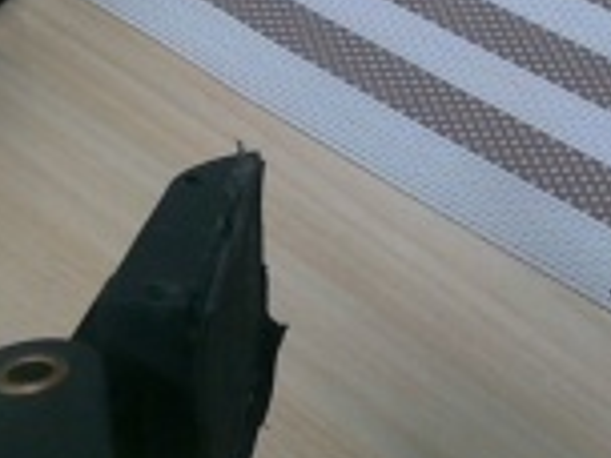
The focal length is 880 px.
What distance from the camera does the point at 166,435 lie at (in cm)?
7.5

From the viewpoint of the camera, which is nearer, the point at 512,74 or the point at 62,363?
the point at 62,363

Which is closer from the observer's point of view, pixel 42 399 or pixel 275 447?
pixel 42 399

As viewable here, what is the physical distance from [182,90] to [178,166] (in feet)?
0.062

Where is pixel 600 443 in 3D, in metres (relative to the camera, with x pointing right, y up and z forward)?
(0.050, -0.036, 0.146)

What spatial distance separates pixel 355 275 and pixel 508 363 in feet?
0.106

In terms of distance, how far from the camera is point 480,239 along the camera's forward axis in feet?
0.539

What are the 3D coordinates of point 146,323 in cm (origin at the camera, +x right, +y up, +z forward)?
(-1.3, -0.7, 7.2)

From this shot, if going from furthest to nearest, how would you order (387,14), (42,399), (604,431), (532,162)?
(387,14) > (532,162) > (604,431) > (42,399)

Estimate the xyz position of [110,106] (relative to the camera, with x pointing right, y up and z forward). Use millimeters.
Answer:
(-42, 27, 190)

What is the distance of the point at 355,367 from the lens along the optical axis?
0.518ft

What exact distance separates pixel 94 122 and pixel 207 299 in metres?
0.124

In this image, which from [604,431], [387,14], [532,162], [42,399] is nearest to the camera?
[42,399]

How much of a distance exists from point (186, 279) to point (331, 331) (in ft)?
0.289

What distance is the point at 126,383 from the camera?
0.074 metres

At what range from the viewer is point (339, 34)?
0.188 metres

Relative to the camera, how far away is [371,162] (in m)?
0.174

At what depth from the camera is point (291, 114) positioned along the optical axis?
0.182 metres

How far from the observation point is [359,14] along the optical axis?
190 mm

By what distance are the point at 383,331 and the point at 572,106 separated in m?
0.060

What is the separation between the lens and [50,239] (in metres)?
0.178

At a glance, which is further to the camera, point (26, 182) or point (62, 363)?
point (26, 182)

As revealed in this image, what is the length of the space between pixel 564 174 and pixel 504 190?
0.012 meters
